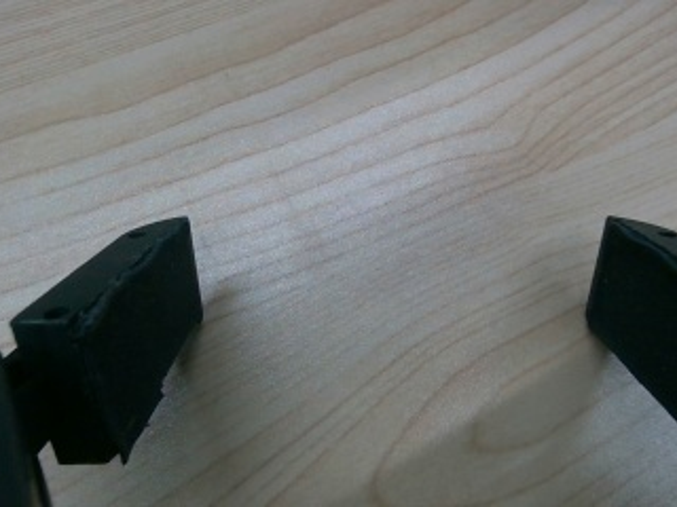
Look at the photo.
For this photo, is the surface at <529, 180> or the surface at <320, 467> closer to the camera?
Answer: the surface at <320, 467>
The surface at <163, 70> or the surface at <199, 353>: which one is farther away from the camera?
Answer: the surface at <163, 70>
What depth does the camera see the surface at <574, 362> at?
Answer: approx. 0.095 m
I need to know: is the surface at <316, 77> over 0.07 m from the camera? Return a boolean.
Answer: true
Range to the surface at <629, 480>?
Answer: approx. 0.086 m
